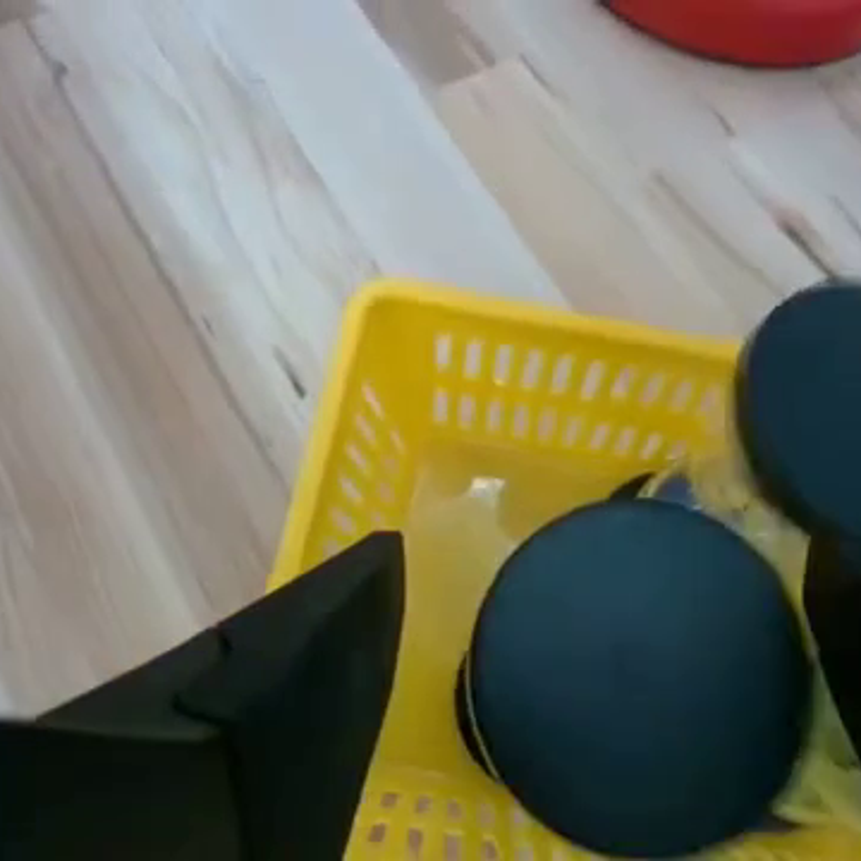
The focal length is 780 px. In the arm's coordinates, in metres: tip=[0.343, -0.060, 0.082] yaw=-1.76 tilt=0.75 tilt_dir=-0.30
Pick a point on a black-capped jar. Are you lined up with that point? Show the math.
Black-capped jar: pixel (637, 649)
Where the gripper would land if lowered straight down: (610, 568)
Gap right in the image ≈ 0.002 m
Gap up in the image ≈ -0.012 m
Image right, in the arm's axes = (cos(yaw), sin(yaw)) = (cos(-1.76), sin(-1.76)) = (-0.188, -0.982)
Image up, in the arm's axes = (-sin(yaw), cos(yaw)) = (0.982, -0.188)
Move = gap right · image right + gap up · image up = 0.002 · (-0.188, -0.982) + (-0.012) · (0.982, -0.188) = (-0.012, 0.000) m
Target = tip + move = (0.343, -0.060) + (-0.012, 0.000) = (0.331, -0.060) m
Length of the move = √((-0.012)² + 0.000²) = 0.012 m
Lined up (within 0.02 m)? 0.012 < 0.02, so yes
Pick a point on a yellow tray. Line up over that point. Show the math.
Yellow tray: pixel (398, 357)
Where the gripper would land if lowered straight down: (610, 568)
Gap right in the image ≈ -0.037 m
Gap up in the image ≈ 0.059 m
Image right, in the arm's axes = (cos(yaw), sin(yaw)) = (cos(-1.76), sin(-1.76)) = (-0.188, -0.982)
Image up, in the arm's axes = (-sin(yaw), cos(yaw)) = (0.982, -0.188)
Move = gap right · image right + gap up · image up = -0.037 · (-0.188, -0.982) + 0.059 · (0.982, -0.188) = (0.065, 0.025) m
Target = tip + move = (0.343, -0.060) + (0.065, 0.025) = (0.408, -0.035) m
Length of the move = √(0.065² + 0.025²) = 0.070 m
Lined up before moving (within 0.02 m)? 0.070 ≥ 0.02, so no
